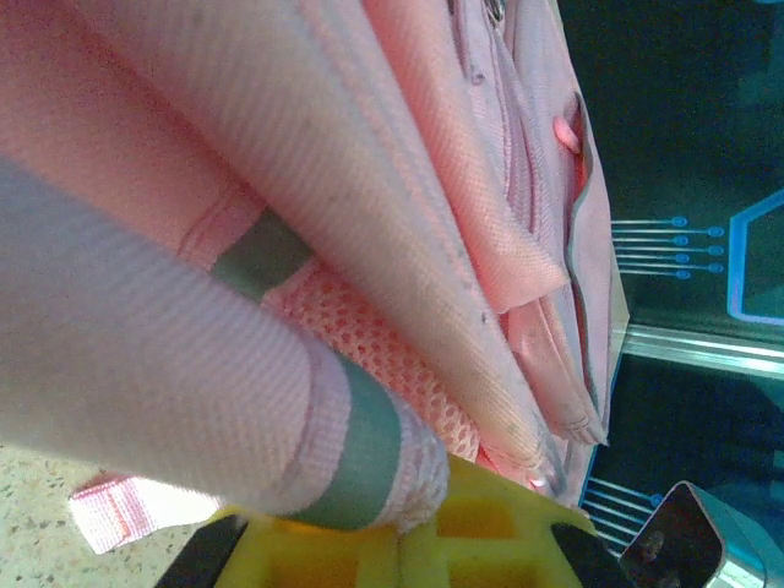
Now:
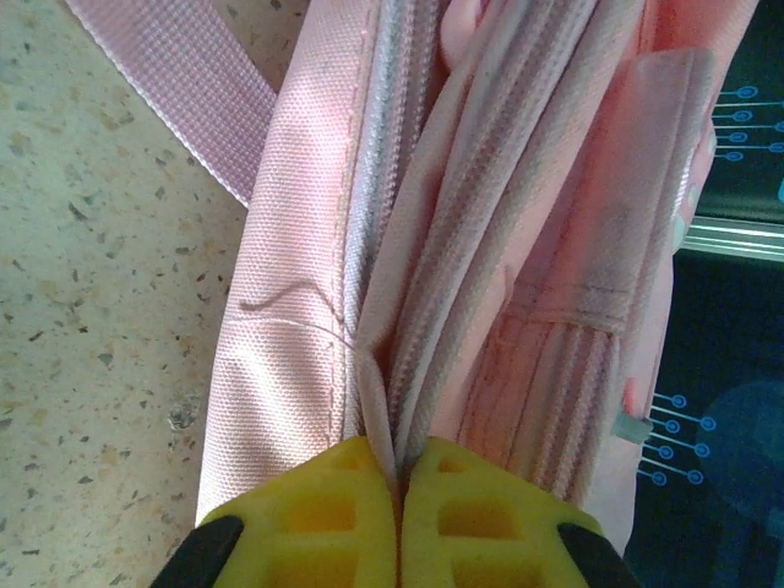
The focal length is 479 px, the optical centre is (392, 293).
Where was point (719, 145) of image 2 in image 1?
[669, 264]
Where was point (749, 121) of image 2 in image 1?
[687, 245]
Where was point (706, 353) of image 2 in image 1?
[680, 454]
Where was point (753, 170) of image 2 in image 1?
[702, 287]
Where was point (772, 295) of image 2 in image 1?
[737, 402]
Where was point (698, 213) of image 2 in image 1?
[667, 326]
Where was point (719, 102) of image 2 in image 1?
[660, 228]
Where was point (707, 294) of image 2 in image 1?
[679, 399]
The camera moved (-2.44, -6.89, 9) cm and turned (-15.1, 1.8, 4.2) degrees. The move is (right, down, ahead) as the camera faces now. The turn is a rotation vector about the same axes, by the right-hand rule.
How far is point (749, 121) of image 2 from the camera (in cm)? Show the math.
In image 1: (687, 245)
Lens distortion: small
Without the rotation = (687, 245) rotated by (15.1, -1.8, -4.2) degrees = (677, 90)
Shift in x = 677 - 749 = -72 px
Pixels from centre = 677 - 392 = 285 px
Depth = (focal length × move right - pixels from centre × move ahead) / shift = (479 × (-2.44) - 285 × 9) / (-72) = (-1168.76 - 2565) / (-72) = -3733.76 / (-72) = 51.9 cm
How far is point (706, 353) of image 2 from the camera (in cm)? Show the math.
In image 1: (680, 454)
Lens distortion: small
Without the rotation = (680, 454) rotated by (15.1, -1.8, -4.2) degrees = (653, 301)
Shift in x = 653 - 706 = -53 px
Pixels from centre = 653 - 392 = 261 px
Depth = (focal length × move right - pixels from centre × move ahead) / shift = (479 × (-2.44) - 261 × 9) / (-53) = (-1168.76 - 2349) / (-53) = -3517.76 / (-53) = 66.4 cm
